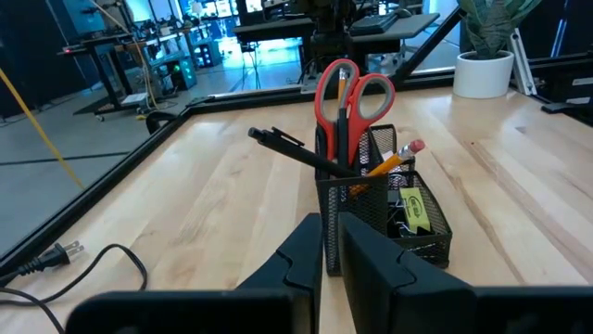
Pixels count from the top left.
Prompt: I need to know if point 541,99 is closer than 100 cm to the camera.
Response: Yes

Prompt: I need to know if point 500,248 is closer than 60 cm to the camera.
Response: Yes

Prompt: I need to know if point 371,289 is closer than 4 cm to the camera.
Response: No

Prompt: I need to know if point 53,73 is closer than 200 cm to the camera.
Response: No

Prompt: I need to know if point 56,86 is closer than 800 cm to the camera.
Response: Yes

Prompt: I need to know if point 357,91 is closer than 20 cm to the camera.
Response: No

